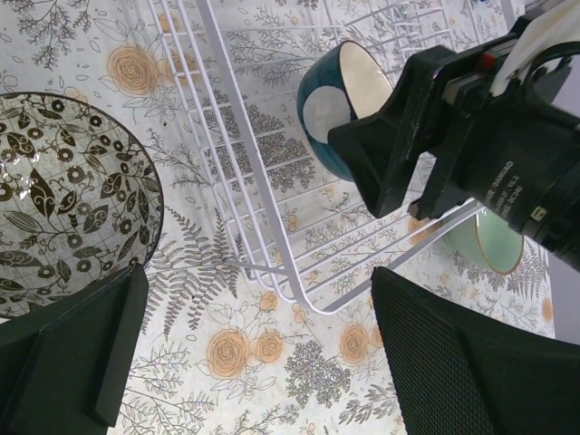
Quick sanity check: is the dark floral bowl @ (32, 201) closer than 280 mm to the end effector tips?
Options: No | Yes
Yes
